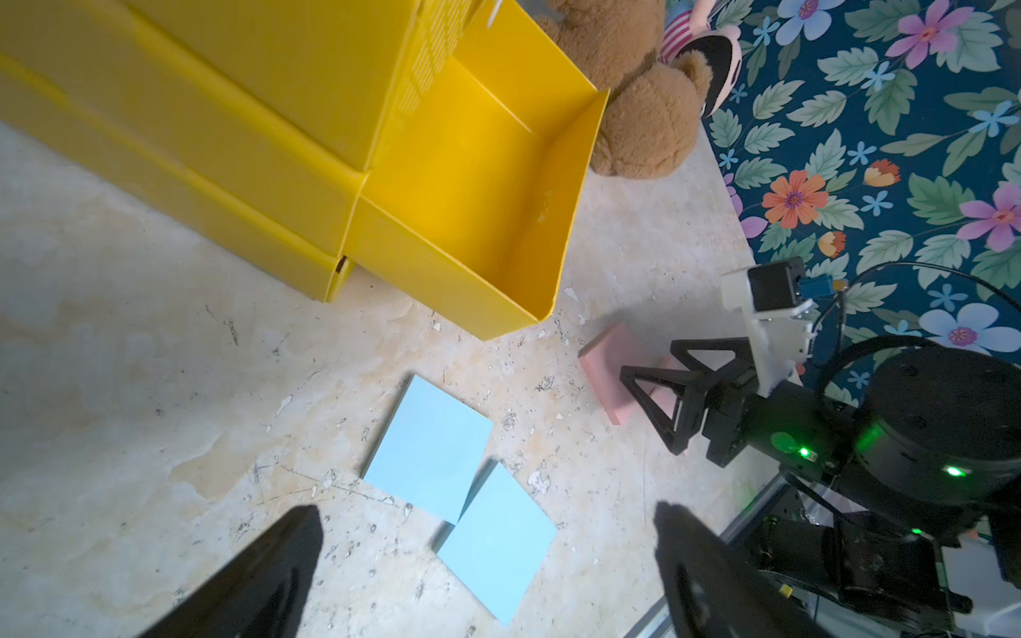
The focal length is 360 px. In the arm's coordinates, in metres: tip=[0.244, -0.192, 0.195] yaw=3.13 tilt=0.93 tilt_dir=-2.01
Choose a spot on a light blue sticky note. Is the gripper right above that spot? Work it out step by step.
Light blue sticky note: at (431, 450)
Going straight down, the gripper lands at: (365, 486)
Error right in the image ≈ 0.042 m
Error up in the image ≈ 0.021 m
Image right, in the arm's axes = (cos(yaw), sin(yaw)) = (cos(3.13), sin(3.13)) = (-1.000, 0.012)
Image up, in the arm's axes = (-sin(yaw), cos(yaw)) = (-0.012, -1.000)
Move = error right × image right + error up × image up = 0.042 × (-1.000, 0.012) + 0.021 × (-0.012, -1.000) = (-0.042, -0.020) m
Target = tip + move = (0.244, -0.192) + (-0.042, -0.020) = (0.202, -0.212) m
Length of the move = √((-0.042)² + (-0.020)²) = 0.047 m
Lined up (within 0.02 m)? 0.047 ≥ 0.02, so no
